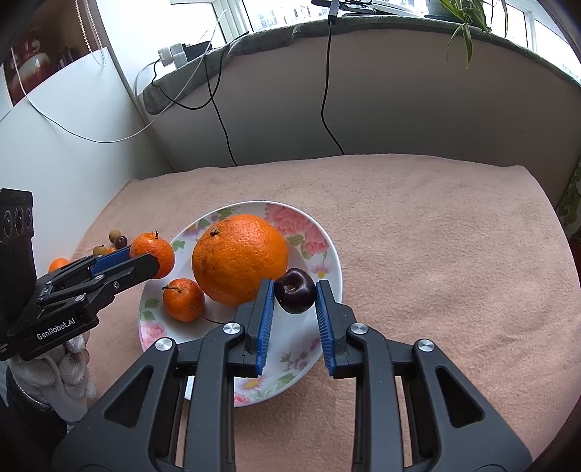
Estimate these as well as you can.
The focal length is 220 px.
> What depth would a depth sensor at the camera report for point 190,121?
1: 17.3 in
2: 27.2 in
1
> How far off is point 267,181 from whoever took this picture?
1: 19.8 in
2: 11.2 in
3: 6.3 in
2
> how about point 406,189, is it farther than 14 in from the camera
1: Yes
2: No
2
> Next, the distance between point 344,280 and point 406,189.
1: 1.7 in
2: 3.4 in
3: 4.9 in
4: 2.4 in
3
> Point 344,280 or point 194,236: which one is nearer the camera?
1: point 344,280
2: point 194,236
1
